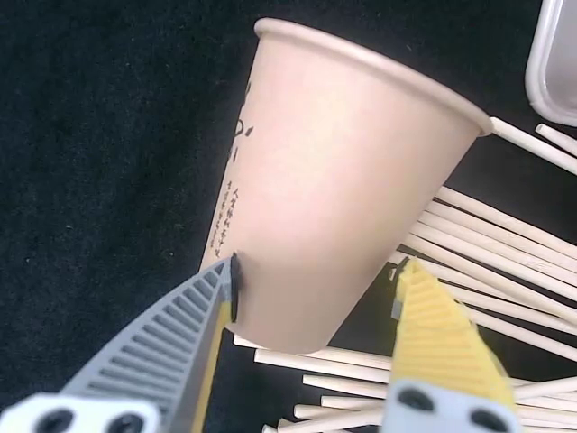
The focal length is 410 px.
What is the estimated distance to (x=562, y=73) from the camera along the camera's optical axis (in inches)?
6.63

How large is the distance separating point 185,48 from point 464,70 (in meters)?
0.111

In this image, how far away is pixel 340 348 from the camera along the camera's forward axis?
178mm

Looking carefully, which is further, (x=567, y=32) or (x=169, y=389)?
(x=567, y=32)

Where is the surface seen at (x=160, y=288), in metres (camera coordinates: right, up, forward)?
(-0.049, -0.032, 0.169)

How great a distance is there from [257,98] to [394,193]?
0.046 m

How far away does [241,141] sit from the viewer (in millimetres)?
121

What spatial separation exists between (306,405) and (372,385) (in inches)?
1.21

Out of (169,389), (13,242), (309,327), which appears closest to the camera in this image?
(169,389)

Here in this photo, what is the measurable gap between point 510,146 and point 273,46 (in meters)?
0.119

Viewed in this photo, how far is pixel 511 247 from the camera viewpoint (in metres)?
0.176

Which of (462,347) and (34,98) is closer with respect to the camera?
(462,347)

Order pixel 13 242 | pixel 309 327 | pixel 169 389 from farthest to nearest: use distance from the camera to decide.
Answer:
pixel 13 242 → pixel 309 327 → pixel 169 389

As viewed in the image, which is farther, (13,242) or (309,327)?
(13,242)

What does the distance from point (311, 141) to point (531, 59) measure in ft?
0.396

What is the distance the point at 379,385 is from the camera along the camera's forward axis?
7.17 inches

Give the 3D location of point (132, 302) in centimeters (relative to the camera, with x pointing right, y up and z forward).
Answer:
(-6.0, -3.8, 17.0)

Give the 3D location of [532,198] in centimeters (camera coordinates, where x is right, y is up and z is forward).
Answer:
(10.8, 0.5, 17.5)

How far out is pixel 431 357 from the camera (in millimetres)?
89

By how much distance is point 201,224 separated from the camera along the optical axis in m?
0.167

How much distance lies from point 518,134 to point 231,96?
0.389 feet

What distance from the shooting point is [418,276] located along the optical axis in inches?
4.62

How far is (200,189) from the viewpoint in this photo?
165 millimetres
